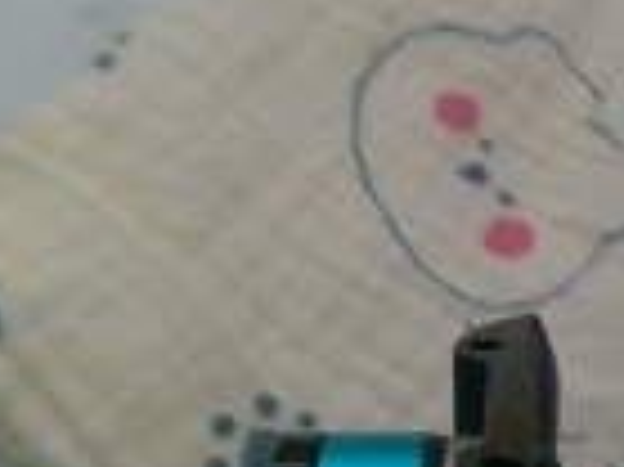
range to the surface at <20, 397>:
13 centimeters
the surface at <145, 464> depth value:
12 centimeters
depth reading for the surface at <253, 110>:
17 centimeters
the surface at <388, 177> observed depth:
16 centimeters
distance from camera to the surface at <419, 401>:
12 centimeters
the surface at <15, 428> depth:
13 centimeters
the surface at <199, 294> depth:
14 centimeters
